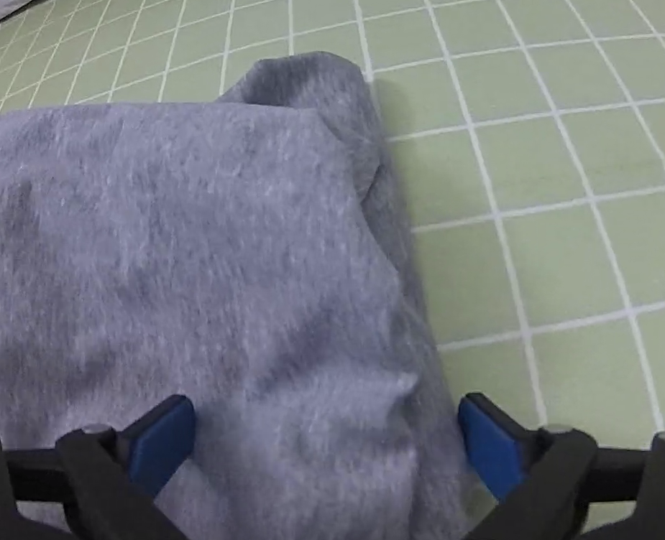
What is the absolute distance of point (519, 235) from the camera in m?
0.182

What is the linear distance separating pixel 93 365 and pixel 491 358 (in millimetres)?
121

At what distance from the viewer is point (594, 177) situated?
0.185m

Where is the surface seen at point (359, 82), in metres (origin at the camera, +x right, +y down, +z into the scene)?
(0.010, -0.071, 0.194)

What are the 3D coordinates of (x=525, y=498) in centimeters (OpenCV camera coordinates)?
(2.7, 3.2, 6.6)

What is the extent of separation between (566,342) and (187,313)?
0.381 feet

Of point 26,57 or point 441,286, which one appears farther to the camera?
point 26,57

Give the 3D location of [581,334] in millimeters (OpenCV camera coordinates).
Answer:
(81, 21, 159)

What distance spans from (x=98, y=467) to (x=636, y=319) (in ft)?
0.527

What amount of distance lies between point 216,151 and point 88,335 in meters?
0.066

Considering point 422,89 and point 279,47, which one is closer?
point 422,89

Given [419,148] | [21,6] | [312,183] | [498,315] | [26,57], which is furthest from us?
[21,6]

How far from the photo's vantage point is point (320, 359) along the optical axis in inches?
4.88

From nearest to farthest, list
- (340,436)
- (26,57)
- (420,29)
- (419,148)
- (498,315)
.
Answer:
(340,436) < (498,315) < (419,148) < (420,29) < (26,57)

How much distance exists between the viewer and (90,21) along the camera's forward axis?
35.1 centimetres

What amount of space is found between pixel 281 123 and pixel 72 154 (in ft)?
0.250

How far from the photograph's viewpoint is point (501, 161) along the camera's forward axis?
19.9 cm

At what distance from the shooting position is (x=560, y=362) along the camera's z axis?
15.6 centimetres

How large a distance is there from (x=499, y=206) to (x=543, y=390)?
0.070 metres

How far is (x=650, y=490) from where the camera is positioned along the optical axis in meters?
0.064

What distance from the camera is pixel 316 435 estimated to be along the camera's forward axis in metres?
0.116

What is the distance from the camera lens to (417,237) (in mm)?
191
